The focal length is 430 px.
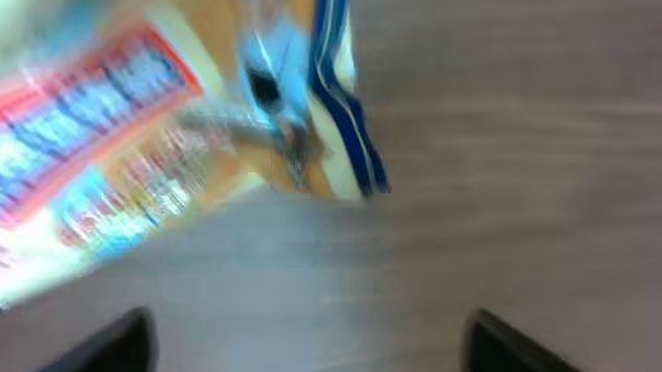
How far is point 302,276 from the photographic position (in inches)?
8.90

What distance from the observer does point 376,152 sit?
0.649 feet

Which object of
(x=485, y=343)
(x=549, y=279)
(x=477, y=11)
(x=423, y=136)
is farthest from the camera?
(x=549, y=279)

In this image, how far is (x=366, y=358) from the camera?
26.6 centimetres

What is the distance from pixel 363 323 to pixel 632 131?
0.173 m

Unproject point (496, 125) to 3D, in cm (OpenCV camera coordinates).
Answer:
(7.7, -2.8, 20.2)

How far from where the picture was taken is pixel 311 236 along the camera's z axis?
0.215 meters

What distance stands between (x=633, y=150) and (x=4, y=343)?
0.342 meters

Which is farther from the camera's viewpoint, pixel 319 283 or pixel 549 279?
pixel 549 279

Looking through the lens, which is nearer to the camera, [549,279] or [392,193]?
[392,193]

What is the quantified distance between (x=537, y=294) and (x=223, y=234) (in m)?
0.191

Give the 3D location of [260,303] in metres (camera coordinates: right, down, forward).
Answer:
(-0.039, 0.064, 0.231)

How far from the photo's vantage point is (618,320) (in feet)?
0.952

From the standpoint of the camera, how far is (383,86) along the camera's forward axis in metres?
0.183

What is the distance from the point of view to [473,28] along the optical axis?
0.177 metres

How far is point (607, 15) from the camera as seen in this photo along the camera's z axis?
0.184 m

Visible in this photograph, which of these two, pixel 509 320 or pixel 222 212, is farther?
pixel 509 320

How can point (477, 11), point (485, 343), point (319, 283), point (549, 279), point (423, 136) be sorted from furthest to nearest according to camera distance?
1. point (549, 279)
2. point (319, 283)
3. point (423, 136)
4. point (477, 11)
5. point (485, 343)

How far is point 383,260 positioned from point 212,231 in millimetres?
91

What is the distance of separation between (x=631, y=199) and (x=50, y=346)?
12.81 inches

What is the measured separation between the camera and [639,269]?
26.9 cm

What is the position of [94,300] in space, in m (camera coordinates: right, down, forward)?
(-0.121, 0.059, 0.211)

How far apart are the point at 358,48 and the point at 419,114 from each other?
4.2 cm
